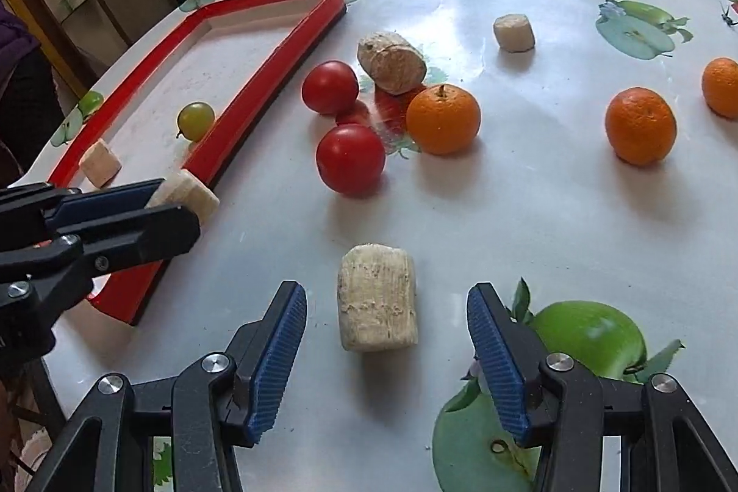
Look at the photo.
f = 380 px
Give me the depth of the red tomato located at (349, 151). 16.5 cm
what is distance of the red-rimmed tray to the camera 15.7 cm
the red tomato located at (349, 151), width 3.1 cm
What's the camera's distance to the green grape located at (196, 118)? 23.1 cm
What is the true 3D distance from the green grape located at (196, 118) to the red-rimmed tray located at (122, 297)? 13.0 cm
